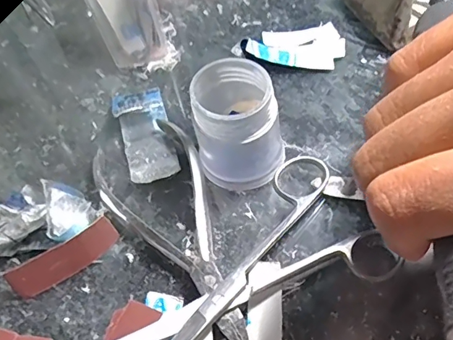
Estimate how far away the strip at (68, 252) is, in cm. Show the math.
Endpoints: (12, 289), (116, 229)
Actual size ≈ 5.5 cm
Size in pixels = √((116 − 12)² + (289 − 229)²) = 120 px
Focal length ≈ 460 px
Depth = focal length × actual size / size in pixels = 460 × 5.5 / 120 = 21.1 cm
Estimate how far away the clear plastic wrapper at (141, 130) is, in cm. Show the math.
Endpoints: (133, 93), (158, 180)
Actual size ≈ 4.8 cm
Size in pixels = √((158 − 133)² + (180 − 93)²) = 91 px
Depth = focal length × actual size / size in pixels = 460 × 4.8 / 91 = 24.3 cm
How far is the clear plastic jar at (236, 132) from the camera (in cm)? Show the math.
Endpoints: (226, 58), (247, 190)
Actual size ≈ 6.5 cm
Size in pixels = √((247 − 226)² + (190 − 58)²) = 134 px
Depth = focal length × actual size / size in pixels = 460 × 6.5 / 134 = 22.3 cm
